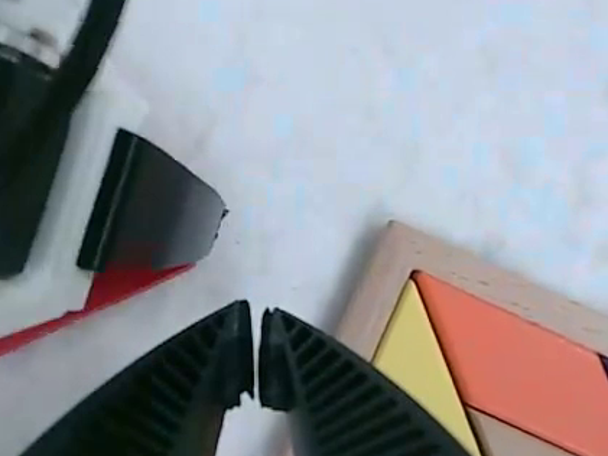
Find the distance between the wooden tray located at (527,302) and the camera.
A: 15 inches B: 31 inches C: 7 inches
C

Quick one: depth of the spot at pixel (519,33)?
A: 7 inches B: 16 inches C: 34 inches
A

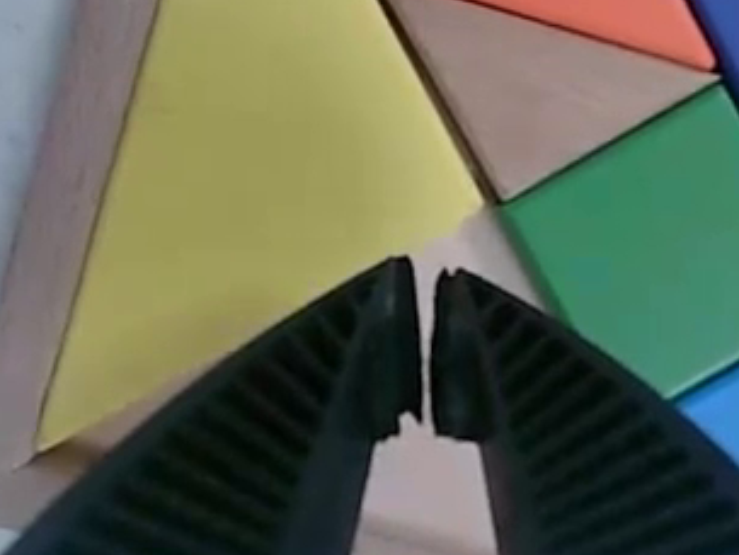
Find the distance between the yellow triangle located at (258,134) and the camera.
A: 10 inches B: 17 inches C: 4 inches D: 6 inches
D

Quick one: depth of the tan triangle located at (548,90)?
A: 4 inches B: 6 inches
B

